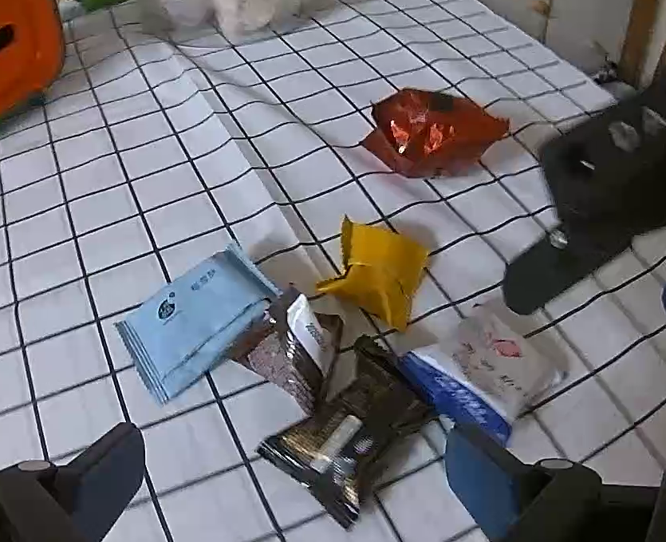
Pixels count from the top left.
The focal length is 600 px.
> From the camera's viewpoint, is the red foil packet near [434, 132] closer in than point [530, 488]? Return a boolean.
false
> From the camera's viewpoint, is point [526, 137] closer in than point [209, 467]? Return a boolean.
false
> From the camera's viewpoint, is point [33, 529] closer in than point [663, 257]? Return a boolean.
true
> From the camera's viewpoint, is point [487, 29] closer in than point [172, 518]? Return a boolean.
false
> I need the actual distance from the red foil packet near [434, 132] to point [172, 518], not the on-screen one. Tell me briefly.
I get 10.0 inches.
